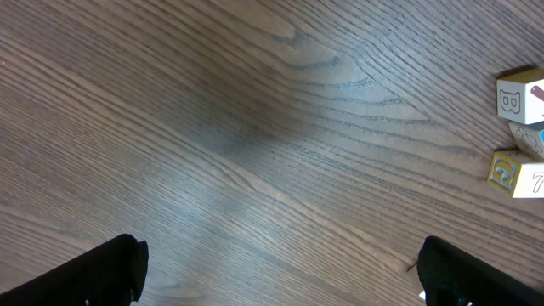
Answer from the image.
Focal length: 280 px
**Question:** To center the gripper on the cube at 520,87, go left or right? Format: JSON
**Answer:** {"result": "right"}

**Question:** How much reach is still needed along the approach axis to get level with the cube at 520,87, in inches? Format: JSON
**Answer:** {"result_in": 4.8}

